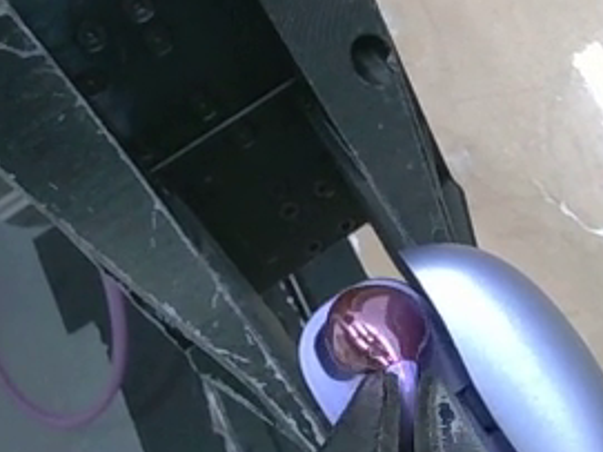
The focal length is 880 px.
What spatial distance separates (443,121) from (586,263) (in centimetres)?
10.8

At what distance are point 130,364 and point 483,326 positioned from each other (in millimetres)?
381

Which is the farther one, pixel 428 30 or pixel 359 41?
pixel 428 30

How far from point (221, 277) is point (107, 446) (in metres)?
0.349

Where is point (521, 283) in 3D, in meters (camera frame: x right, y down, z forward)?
(0.036, 0.009, 0.139)

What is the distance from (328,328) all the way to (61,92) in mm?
61

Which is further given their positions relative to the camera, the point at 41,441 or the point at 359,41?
the point at 41,441

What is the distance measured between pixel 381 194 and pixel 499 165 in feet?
0.961

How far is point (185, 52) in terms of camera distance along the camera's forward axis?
0.178 metres

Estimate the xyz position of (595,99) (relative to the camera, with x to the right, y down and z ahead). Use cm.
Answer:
(14.8, -6.4, 43.1)

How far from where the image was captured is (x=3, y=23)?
15.1 centimetres

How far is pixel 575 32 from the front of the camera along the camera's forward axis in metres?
0.445

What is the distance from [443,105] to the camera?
46.4cm

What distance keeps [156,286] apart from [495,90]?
328mm

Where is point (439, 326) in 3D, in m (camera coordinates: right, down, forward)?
(0.022, 0.016, 0.139)

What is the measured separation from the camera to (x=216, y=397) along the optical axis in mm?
463

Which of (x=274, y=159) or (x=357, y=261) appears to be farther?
(x=357, y=261)

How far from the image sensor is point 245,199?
7.97 inches

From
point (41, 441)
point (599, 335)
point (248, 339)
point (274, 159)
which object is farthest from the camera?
point (41, 441)

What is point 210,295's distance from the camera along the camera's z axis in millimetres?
163

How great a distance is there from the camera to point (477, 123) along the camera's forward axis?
453mm

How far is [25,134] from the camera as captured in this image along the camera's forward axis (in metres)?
0.157

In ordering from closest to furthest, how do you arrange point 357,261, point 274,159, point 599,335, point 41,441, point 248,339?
point 248,339 → point 274,159 → point 599,335 → point 357,261 → point 41,441
